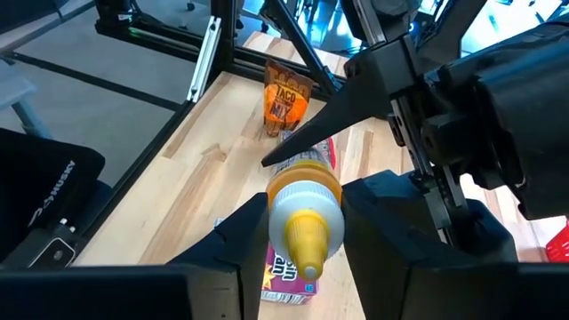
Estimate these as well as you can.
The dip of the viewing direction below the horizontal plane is 50°.
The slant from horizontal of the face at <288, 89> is 87°.
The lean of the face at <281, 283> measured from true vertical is 88°.
